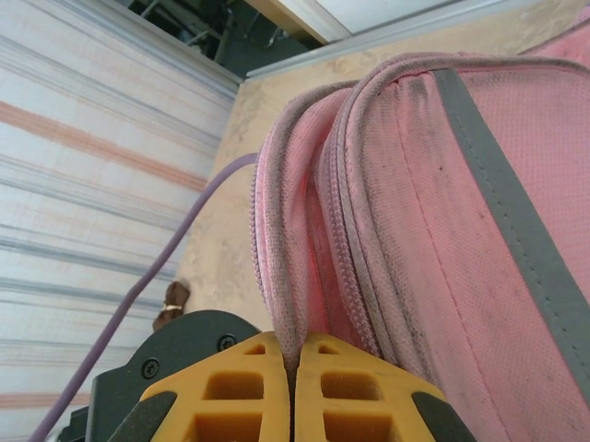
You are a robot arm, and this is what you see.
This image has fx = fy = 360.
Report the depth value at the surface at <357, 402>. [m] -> about 0.062 m
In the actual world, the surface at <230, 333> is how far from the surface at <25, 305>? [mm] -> about 715 mm
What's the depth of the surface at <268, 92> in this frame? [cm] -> about 68.4 cm
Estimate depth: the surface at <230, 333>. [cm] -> about 13.6 cm
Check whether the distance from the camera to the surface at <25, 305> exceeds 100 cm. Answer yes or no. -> no
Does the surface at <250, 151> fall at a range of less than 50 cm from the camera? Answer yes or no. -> no
